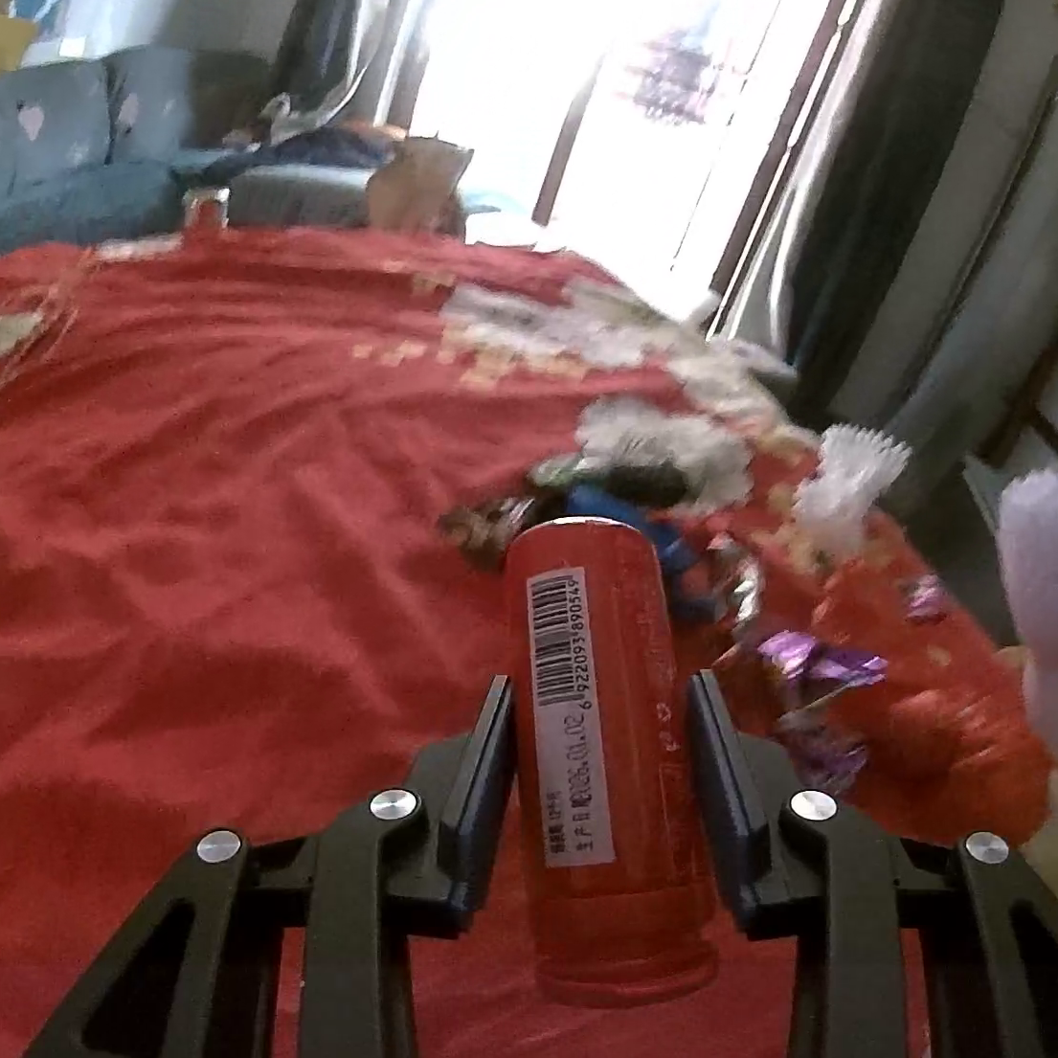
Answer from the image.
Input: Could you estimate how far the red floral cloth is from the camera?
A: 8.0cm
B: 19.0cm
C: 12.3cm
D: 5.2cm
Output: B: 19.0cm
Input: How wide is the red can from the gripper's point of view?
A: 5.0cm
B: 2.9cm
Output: B: 2.9cm
